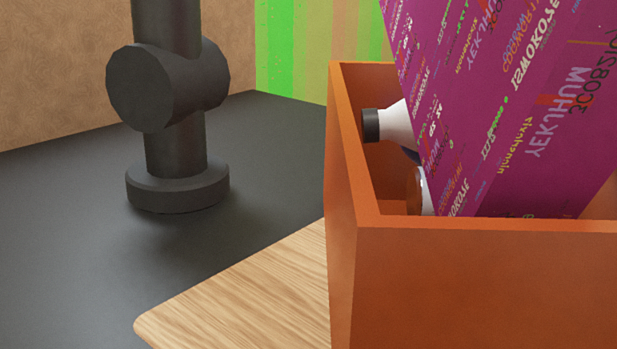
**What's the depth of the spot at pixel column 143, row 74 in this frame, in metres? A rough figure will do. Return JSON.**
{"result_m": 0.52}

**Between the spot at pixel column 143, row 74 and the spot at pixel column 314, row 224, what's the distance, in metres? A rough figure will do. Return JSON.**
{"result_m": 0.24}

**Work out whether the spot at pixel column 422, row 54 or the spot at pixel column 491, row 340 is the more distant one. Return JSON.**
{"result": "spot at pixel column 422, row 54"}

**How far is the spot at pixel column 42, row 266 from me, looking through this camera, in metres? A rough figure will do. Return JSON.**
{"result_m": 0.48}

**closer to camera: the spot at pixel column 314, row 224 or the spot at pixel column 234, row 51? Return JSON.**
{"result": "spot at pixel column 314, row 224"}

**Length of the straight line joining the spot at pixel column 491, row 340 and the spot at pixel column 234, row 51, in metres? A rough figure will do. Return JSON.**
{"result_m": 0.92}

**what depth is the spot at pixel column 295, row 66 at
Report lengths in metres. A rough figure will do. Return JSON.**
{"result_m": 2.66}

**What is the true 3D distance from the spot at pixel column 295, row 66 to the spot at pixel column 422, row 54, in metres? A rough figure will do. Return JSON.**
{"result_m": 2.37}

